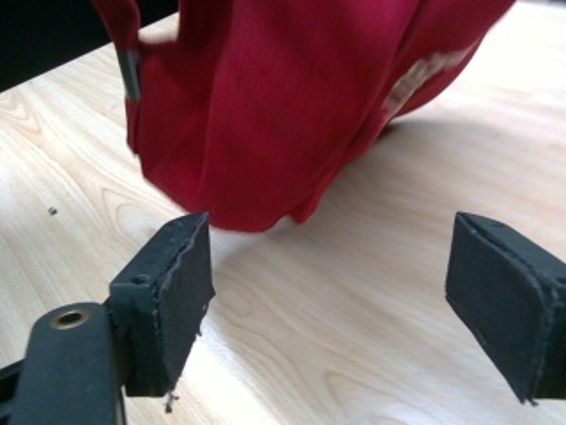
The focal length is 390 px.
Point [236, 305] appears at a camera distance of 21.5 cm.
The distance separating point [515, 147] and point [492, 349] is roughly 23.1 cm.
Of point [467, 362] and point [492, 349], the one with the larger depth is point [467, 362].
By my estimate, point [494, 144] is 27.2 cm from the camera.
The depth gap between point [494, 376] and the farther point [506, 190] is 7.2 cm.
Seen from the camera, point [515, 147] lies at a depth of 26.6 cm.
